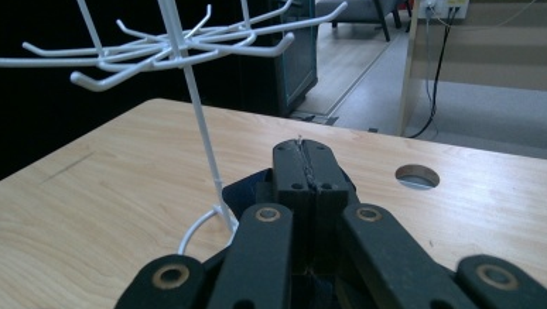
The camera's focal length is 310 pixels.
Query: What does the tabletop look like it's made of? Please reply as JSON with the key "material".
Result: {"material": "wood"}
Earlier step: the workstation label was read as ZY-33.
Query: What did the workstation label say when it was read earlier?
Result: It said ZY-33.
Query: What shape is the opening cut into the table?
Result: The opening is round.
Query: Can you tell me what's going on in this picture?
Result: A black robotic gripper is held over a light wooden table beside a white rack with hooked arms, with part of a room visible behind.
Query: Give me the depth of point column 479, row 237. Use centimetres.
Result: 28.8 cm
